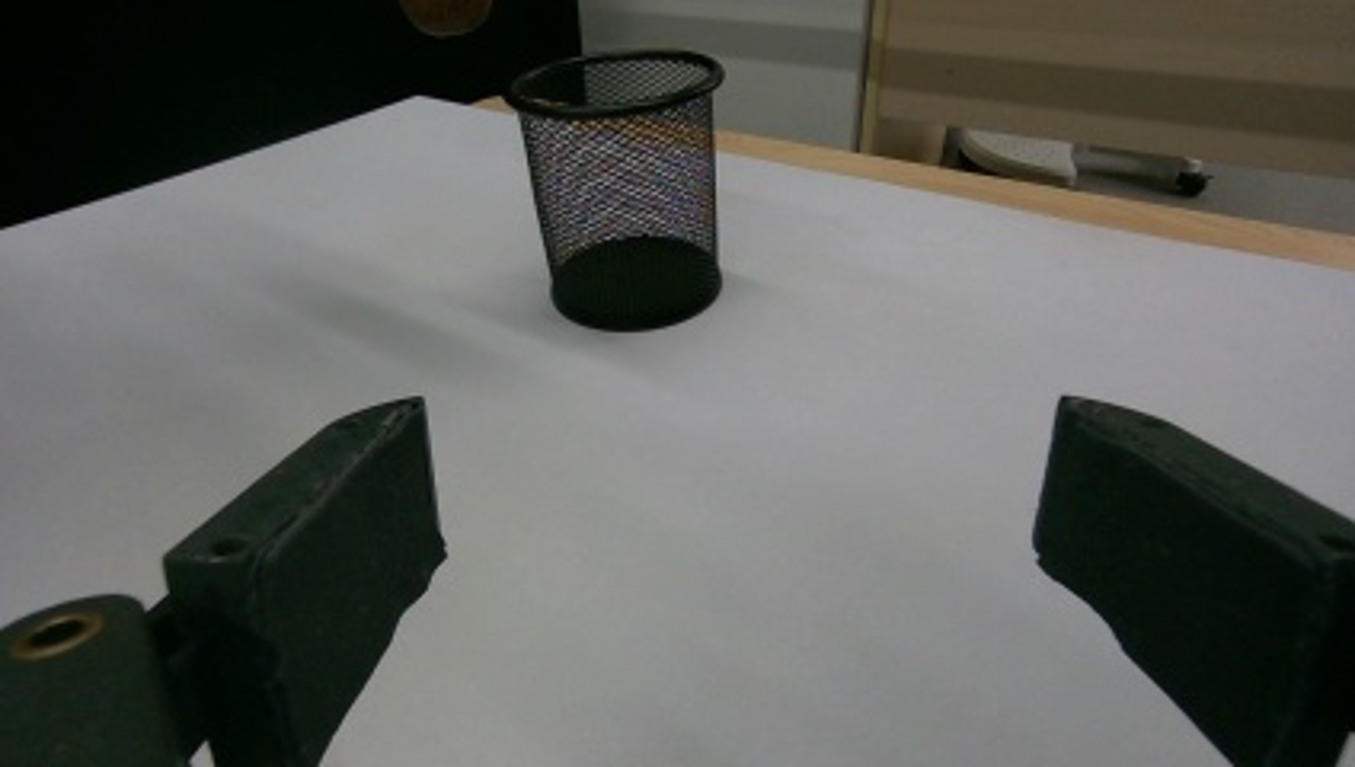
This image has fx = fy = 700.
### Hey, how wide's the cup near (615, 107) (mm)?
I'd say 76 mm.

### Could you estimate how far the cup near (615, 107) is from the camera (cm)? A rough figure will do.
It's roughly 25 cm from the lens.

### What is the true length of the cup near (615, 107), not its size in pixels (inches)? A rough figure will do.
Looks like 5 in.

